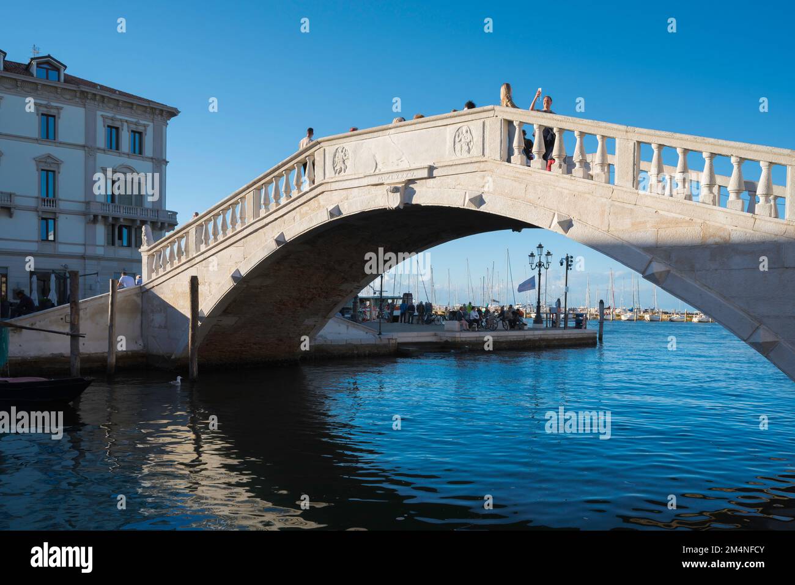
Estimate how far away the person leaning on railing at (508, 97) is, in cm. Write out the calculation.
Edges: (508, 83), (508, 107)
Real size ≈ 33.5 cm
Apparent size = 107 - 83 = 24 px
Focal length ≈ 670 px
Depth = focal length * real size / apparent size = 670 * 33.5 / 24 = 935.2 cm
